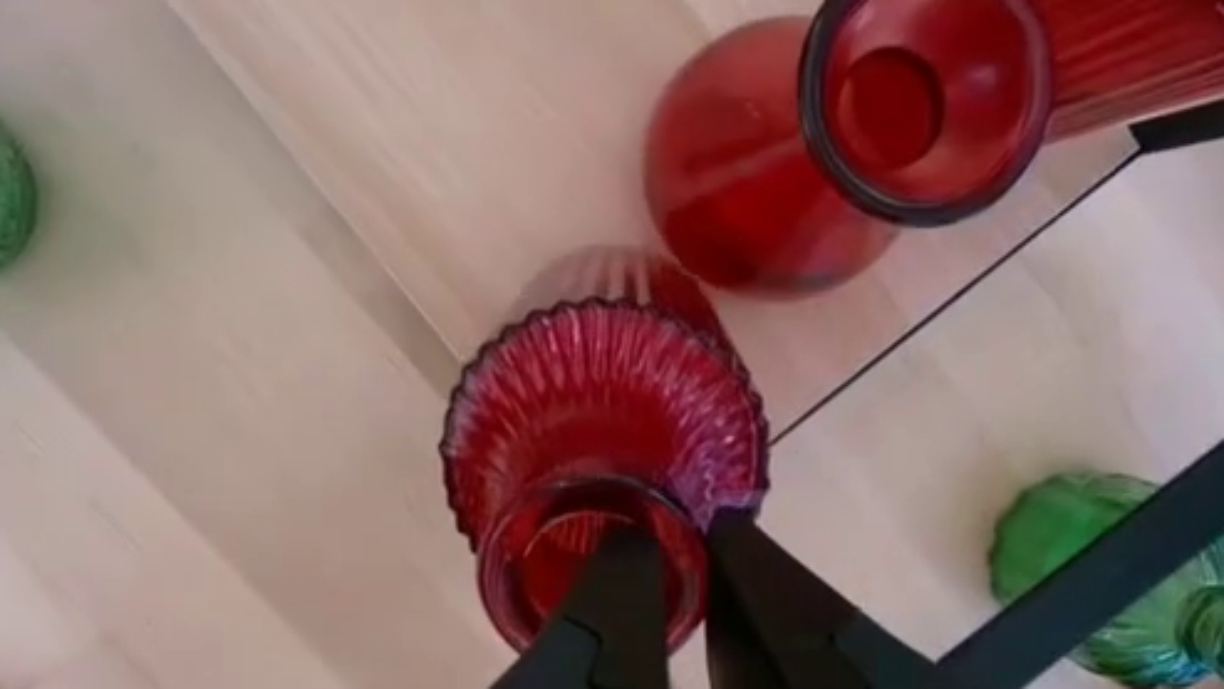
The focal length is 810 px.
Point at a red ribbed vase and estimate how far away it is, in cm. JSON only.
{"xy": [605, 437], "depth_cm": 11.6}
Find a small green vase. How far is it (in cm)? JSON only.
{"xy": [1155, 643], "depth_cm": 24.8}
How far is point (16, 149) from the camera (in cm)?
23.4
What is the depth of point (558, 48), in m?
0.222
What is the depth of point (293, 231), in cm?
26.4
